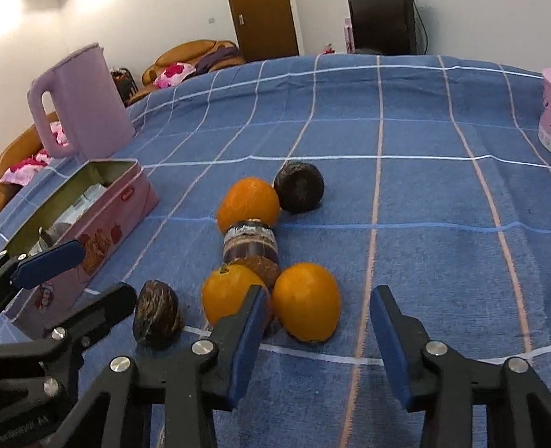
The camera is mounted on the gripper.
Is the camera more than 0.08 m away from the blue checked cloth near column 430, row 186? yes
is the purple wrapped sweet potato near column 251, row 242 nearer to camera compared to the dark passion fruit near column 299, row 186 yes
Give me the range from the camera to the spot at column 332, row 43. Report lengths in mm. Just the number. 2664
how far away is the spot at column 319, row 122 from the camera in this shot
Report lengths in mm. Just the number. 330
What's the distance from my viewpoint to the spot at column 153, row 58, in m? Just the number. 3.477
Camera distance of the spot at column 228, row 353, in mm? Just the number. 78
